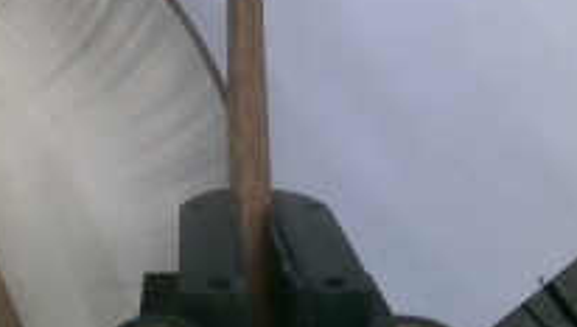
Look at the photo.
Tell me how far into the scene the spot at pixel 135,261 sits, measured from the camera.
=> Approximately 0.121 m
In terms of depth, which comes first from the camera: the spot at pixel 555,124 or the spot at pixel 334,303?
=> The spot at pixel 334,303
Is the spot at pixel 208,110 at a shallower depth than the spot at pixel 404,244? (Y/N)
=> Y
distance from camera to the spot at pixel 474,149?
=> Approximately 0.163 m
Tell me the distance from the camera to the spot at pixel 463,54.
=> Approximately 0.167 m
